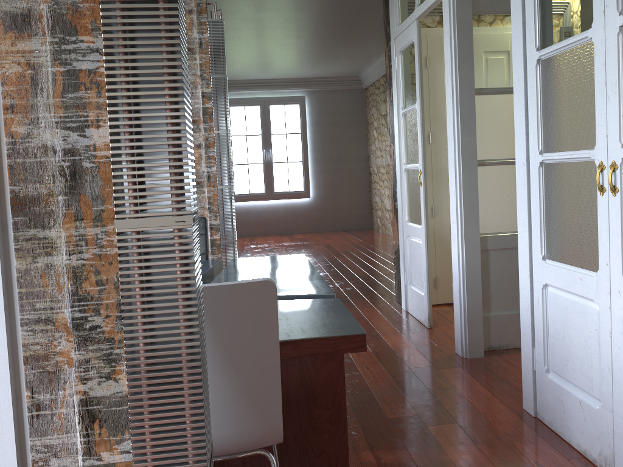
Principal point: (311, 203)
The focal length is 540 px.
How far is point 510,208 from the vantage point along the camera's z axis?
131 inches

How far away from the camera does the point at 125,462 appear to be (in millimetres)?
841

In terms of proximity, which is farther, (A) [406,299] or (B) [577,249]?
(A) [406,299]

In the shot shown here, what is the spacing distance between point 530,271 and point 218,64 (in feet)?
8.36

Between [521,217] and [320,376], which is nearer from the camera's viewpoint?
[320,376]

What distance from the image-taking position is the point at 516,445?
220 cm

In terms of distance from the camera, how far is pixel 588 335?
2.04 m

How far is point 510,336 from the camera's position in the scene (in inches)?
132

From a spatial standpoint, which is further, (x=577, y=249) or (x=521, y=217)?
(x=521, y=217)

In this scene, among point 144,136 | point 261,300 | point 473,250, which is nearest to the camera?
point 144,136

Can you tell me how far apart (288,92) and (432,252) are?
6.70 m

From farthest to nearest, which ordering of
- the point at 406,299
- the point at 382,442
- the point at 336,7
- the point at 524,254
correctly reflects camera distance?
1. the point at 336,7
2. the point at 406,299
3. the point at 524,254
4. the point at 382,442

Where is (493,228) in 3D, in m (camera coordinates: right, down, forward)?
(1.12, 0.15, 3.32)

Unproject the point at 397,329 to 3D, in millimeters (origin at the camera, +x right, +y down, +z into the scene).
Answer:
(619, 910, 3874)

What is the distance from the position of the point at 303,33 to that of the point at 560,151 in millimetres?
5422

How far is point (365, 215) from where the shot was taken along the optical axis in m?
10.8

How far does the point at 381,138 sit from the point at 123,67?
358 inches

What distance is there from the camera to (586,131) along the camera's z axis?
1.99m

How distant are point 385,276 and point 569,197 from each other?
12.5 ft

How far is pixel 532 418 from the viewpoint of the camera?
7.97 feet

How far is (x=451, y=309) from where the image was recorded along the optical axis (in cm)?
436

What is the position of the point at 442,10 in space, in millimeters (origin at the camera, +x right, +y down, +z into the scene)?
(1068, -1583, 4409)

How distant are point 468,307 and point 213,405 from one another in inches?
89.2
